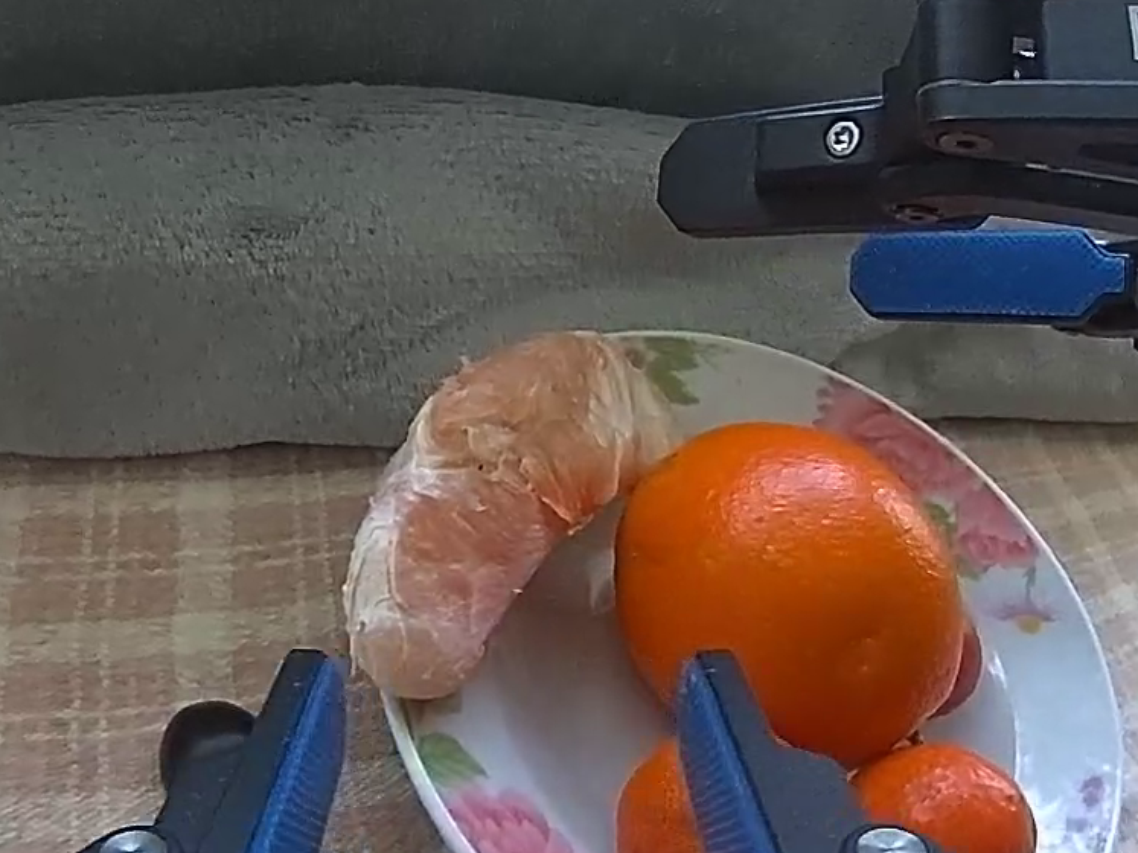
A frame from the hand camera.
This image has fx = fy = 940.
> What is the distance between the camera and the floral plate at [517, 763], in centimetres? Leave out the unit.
16.5
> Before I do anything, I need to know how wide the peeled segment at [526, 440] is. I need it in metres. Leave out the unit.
0.033
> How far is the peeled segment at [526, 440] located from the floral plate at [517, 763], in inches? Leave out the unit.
2.4
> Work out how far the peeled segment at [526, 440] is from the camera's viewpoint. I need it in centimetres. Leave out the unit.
17.2
